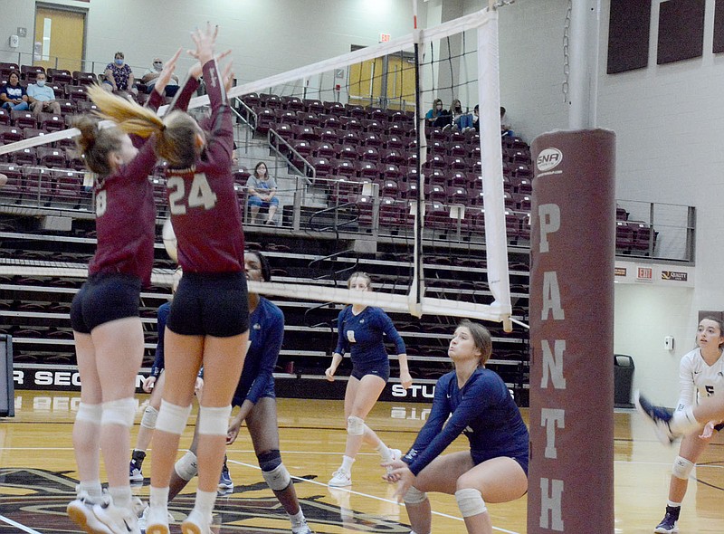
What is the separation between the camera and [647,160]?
59.9 feet

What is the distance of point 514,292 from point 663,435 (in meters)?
9.83

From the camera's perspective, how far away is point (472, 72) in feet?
74.7

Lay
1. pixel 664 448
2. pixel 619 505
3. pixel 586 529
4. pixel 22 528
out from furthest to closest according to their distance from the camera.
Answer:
1. pixel 664 448
2. pixel 619 505
3. pixel 22 528
4. pixel 586 529

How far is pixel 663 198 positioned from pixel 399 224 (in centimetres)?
570

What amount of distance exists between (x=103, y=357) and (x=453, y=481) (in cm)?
199

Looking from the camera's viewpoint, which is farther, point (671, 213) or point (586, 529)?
point (671, 213)

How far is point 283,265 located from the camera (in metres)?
14.6

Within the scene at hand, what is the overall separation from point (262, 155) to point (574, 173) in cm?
1462

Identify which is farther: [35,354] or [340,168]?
[340,168]

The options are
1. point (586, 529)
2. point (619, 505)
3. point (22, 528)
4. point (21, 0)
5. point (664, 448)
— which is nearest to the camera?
point (586, 529)

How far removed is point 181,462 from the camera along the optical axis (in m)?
5.05

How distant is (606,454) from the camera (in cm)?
342

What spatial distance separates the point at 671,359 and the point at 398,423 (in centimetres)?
734

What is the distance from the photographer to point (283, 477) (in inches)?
195

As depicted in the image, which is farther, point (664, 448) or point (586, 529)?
point (664, 448)

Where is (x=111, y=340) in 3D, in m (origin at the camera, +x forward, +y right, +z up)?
(3.65, -0.97, -0.28)

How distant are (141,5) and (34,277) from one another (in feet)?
29.7

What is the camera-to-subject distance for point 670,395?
1717 cm

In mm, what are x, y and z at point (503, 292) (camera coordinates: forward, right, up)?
(3887, 582, -106)

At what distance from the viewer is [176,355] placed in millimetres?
3553

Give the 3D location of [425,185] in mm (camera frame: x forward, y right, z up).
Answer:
(17109, 1154, 1482)

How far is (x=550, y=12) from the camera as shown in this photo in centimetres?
2066
